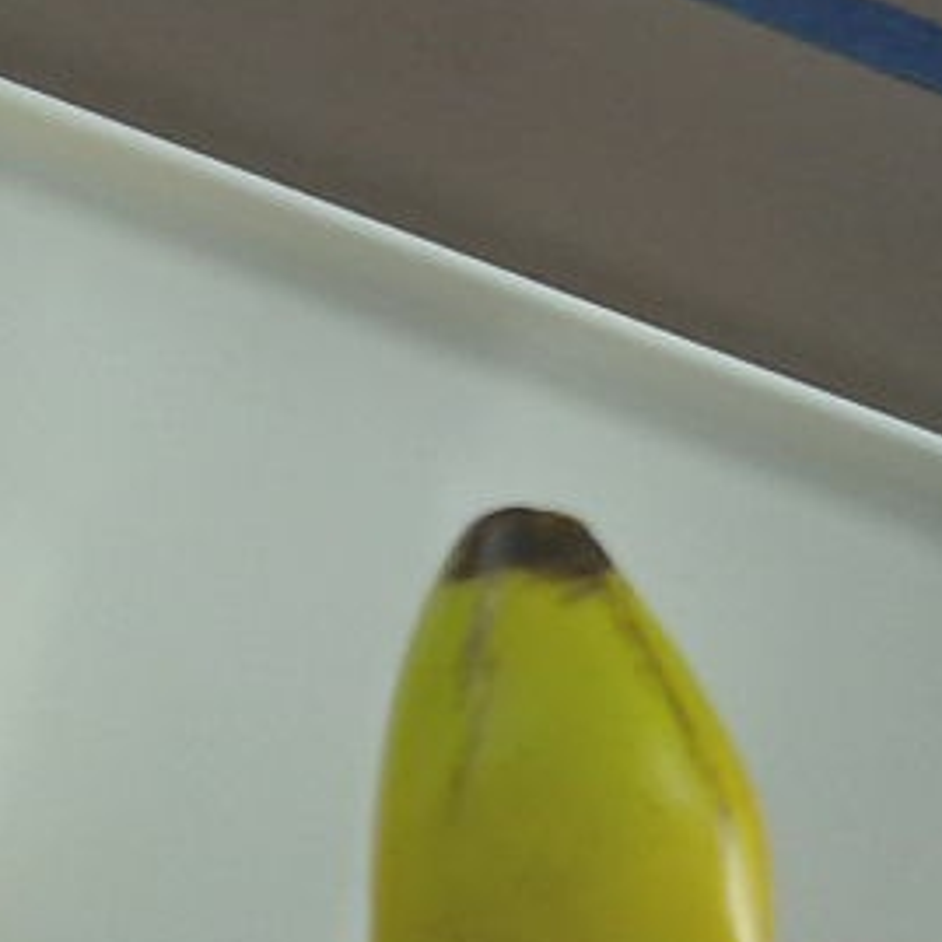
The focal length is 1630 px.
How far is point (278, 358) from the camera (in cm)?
23.6
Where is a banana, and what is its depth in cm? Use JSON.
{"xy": [572, 877], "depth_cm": 12.6}
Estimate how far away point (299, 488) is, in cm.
23.5
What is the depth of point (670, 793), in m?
0.130
